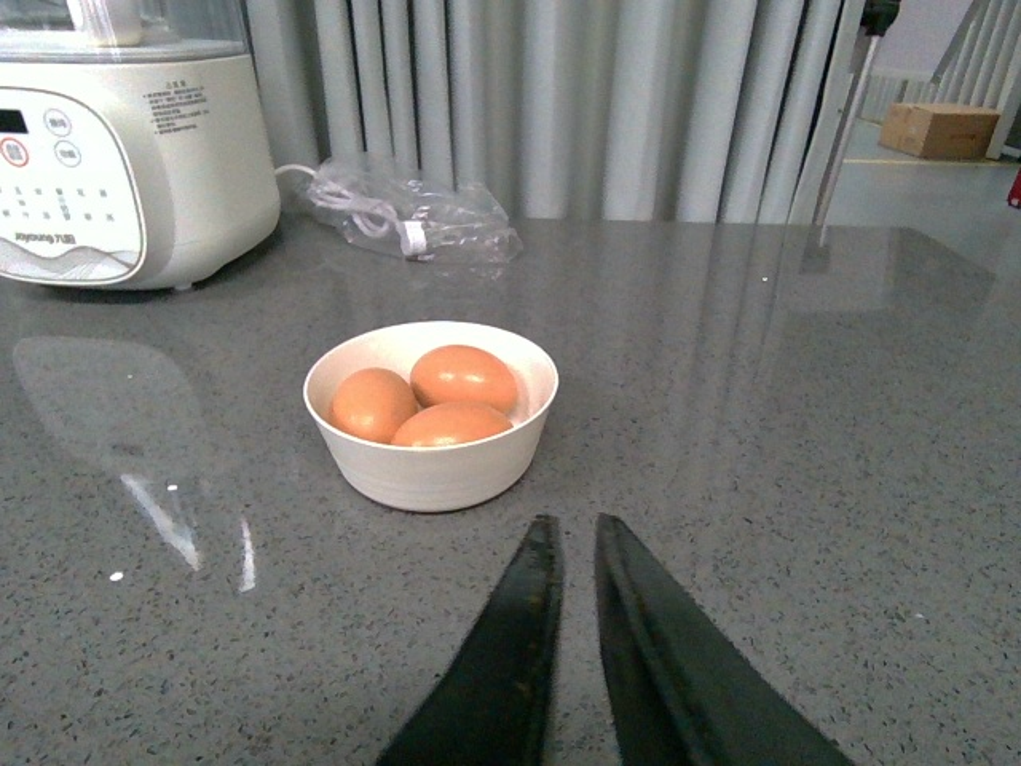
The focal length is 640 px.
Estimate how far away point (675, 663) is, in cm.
6.8
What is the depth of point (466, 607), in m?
0.245
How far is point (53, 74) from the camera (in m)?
0.395
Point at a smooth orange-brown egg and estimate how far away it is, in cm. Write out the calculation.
Location: (452, 374)
Edges: (412, 373), (515, 381)
Size in the image = √((515 − 412)² + (381 − 373)²) = 103 px
True size ≈ 5.4 cm
Distance = focal length × true size / size in the image = 640 × 5.4 / 103 = 33.6 cm
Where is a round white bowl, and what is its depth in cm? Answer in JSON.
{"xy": [426, 479], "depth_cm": 26.5}
